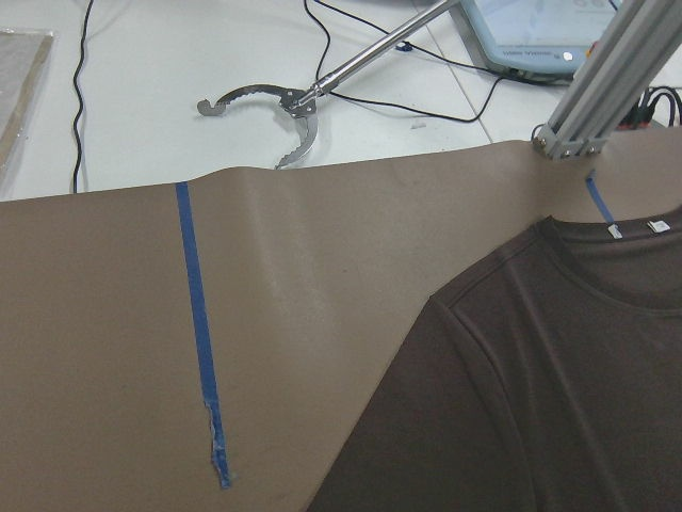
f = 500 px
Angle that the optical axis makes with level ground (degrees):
57
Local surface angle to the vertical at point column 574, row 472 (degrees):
88
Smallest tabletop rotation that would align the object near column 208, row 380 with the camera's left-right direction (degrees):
75
